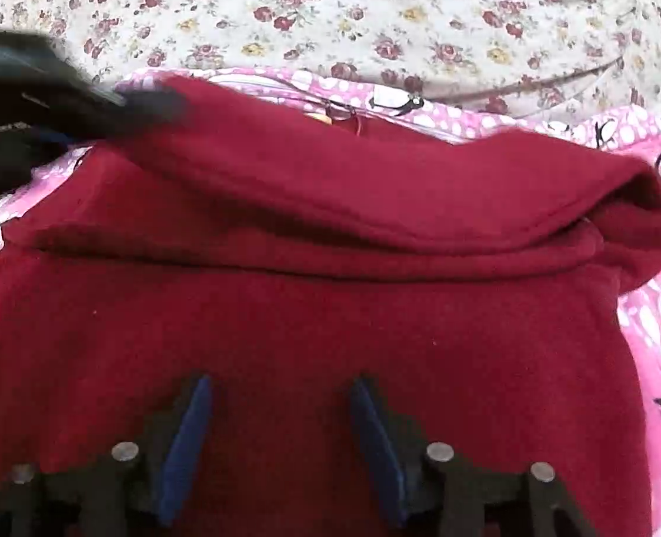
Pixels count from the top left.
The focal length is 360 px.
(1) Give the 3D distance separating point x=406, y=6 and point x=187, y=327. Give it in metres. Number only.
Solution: 0.383
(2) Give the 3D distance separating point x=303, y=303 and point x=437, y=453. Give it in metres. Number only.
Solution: 0.085
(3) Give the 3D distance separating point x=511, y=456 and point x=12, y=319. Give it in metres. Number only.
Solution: 0.228
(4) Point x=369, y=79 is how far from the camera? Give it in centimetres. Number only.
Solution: 30.9
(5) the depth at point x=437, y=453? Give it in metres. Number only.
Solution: 0.070
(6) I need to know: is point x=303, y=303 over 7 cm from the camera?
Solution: yes
